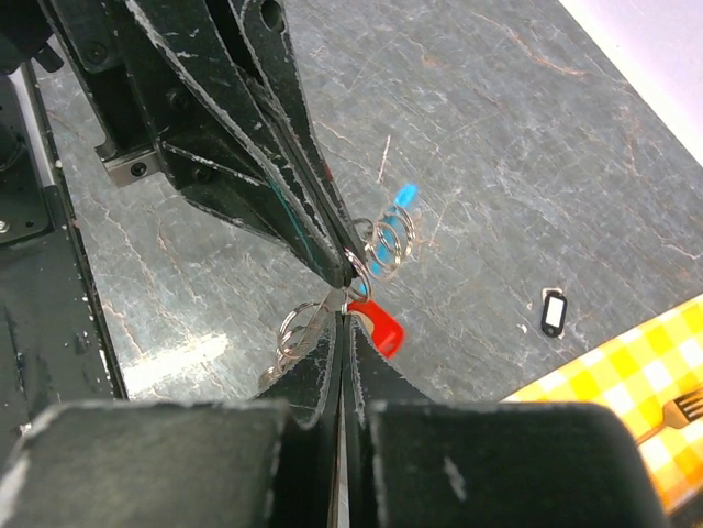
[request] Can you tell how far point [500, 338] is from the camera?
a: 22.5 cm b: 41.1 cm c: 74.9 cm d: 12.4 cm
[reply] b
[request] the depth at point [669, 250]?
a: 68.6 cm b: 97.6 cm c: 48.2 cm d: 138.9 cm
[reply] c
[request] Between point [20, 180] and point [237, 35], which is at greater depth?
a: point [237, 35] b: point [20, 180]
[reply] b
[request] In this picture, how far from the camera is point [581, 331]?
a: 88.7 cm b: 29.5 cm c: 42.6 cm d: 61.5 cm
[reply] c
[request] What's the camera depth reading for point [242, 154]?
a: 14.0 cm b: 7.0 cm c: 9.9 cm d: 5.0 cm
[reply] a
